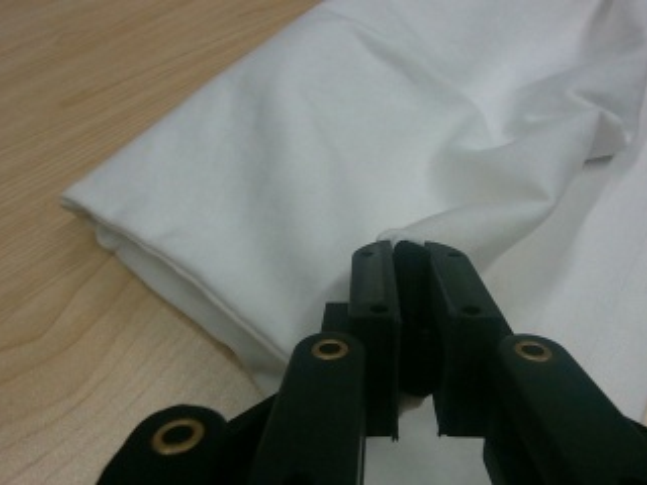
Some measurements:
The surface at (443,71): less than 10 centimeters from camera? Yes or no? -> no
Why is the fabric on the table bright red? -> The fabric isn't red; it's white.
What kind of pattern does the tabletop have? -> Wood grain
How far is the cloth at (338,172) from me, looking through this camera? In cm, please. No need to be exact. -> 15 centimeters
Please report the distance between the lens and the surface at (579,302). In cm, please. No need to be exact. -> 14 centimeters
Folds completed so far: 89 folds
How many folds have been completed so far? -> So far, 89 folds have been completed.
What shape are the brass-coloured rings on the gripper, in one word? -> Round
